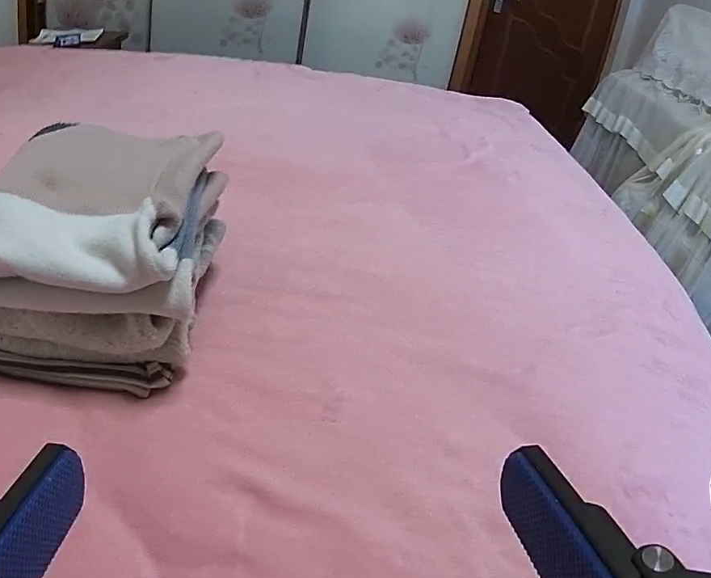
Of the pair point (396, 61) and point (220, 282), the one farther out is point (396, 61).
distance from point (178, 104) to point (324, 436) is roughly 36.1 inches
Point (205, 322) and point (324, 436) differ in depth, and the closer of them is point (324, 436).
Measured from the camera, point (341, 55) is 81.0 inches away.
